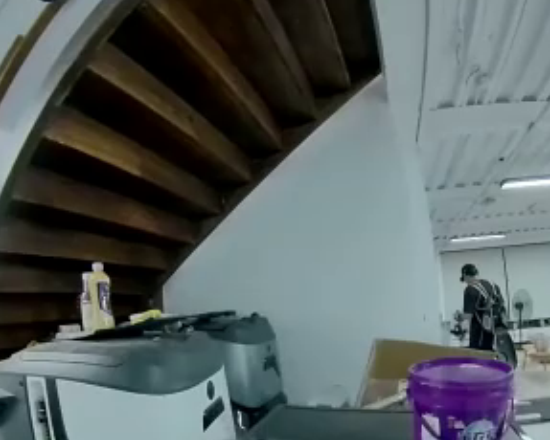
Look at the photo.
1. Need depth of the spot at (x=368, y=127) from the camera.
The spot at (x=368, y=127) sits about 1.840 m away.
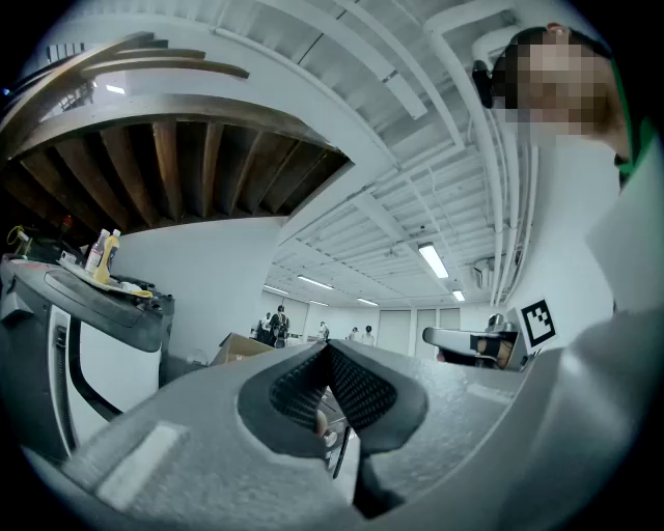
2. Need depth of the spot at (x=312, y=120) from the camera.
The spot at (x=312, y=120) sits about 0.845 m away.
